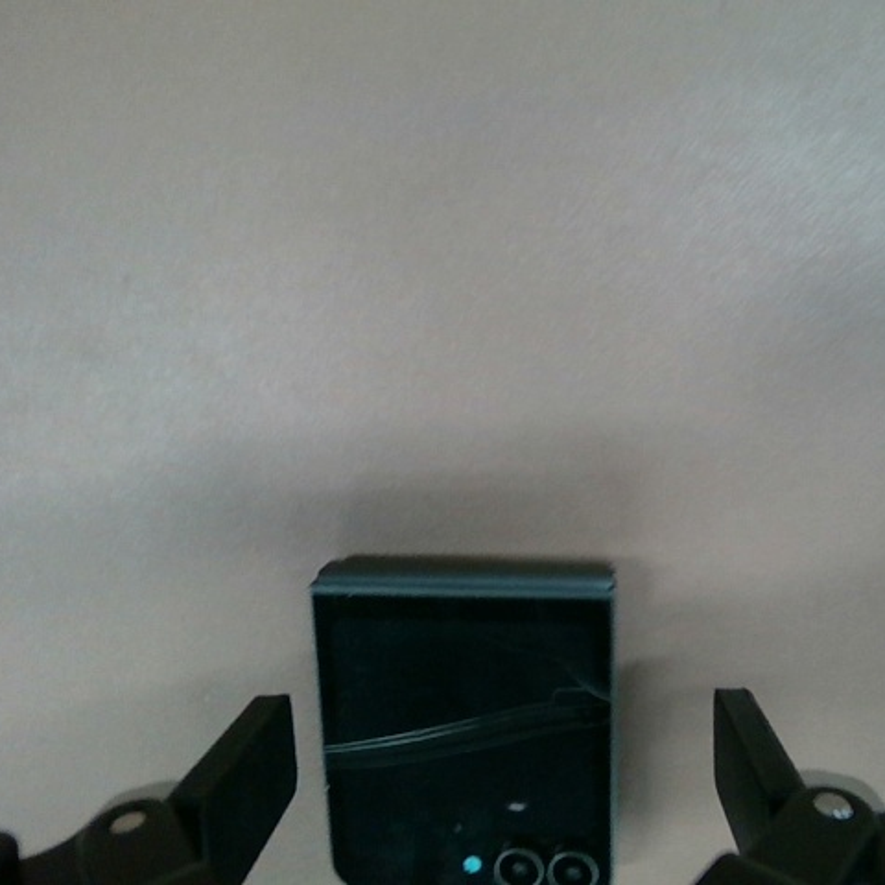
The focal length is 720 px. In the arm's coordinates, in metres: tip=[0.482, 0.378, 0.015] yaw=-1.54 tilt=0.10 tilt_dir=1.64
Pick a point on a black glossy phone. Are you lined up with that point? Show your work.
Black glossy phone: at (463, 712)
Where the gripper would land: (504, 704)
Offset right in the image ≈ -0.009 m
Offset up in the image ≈ -0.003 m
Image right, in the arm's axes = (cos(yaw), sin(yaw)) = (cos(-1.54), sin(-1.54)) = (0.031, -1.000)
Image up, in the arm's axes = (-sin(yaw), cos(yaw)) = (1.000, 0.031)
Move = offset right * image right + offset up * image up = -0.009 * (0.031, -1.000) + (-0.003) * (1.000, 0.031) = (-0.003, 0.009) m
Goal = tip + move = (0.482, 0.378) + (-0.003, 0.009) = (0.479, 0.387) m
Distance to move = sqrt((-0.003)^2 + 0.009^2) = 0.009 m
Lined up (within 0.02 m)? 0.009 < 0.02, so yes
